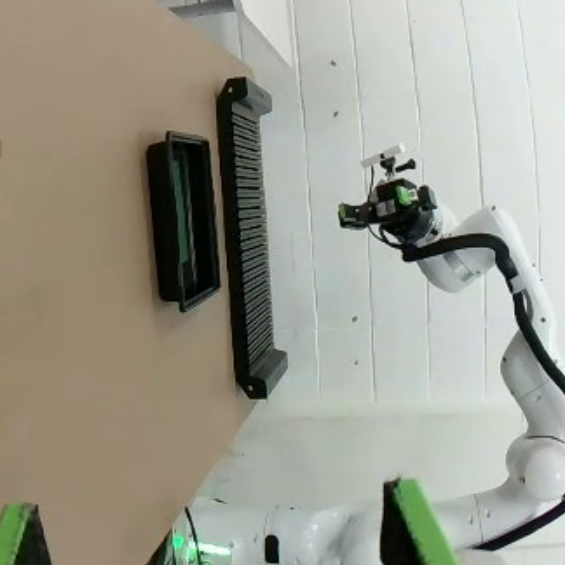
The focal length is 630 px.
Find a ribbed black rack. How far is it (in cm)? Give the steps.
Pixel: (243, 102)
Edge pixels: (242, 79), (262, 397)
Span in pixels = √((262 − 242)² + (397 − 79)²) = 319 px
Physical span ≈ 46.9 cm
Distance from the camera = focal length × physical span ÷ span in pixels = 630 × 46.9 ÷ 319 = 92.6 cm
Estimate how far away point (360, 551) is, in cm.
97.6
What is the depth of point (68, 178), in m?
0.48
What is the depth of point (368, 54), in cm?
191.3
